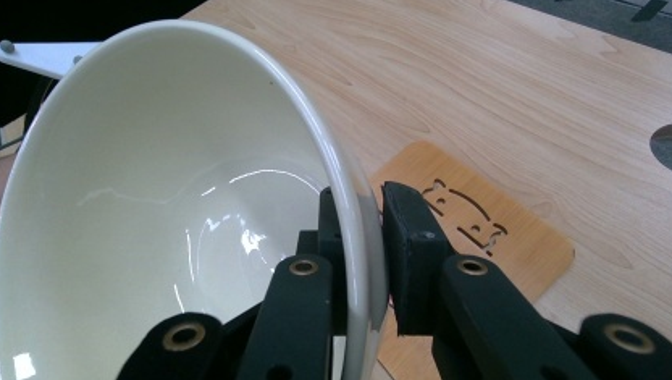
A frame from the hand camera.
Input: What's the as-the-crow-flies distance from the cream bowl @ 183,198 to the thin wooden mat @ 474,222?
1) 18.5 cm
2) 39.1 cm
Output: 1
Input: What's the as-the-crow-flies distance from the surface at 296,75 to the surface at 550,146?
1) 24.6 cm
2) 34.4 cm
Output: 1
Input: What's the as-the-crow-flies distance from the surface at 474,267 to the surface at 616,251?
1) 10.4 cm
2) 20.5 cm
3) 14.6 cm
Output: 2
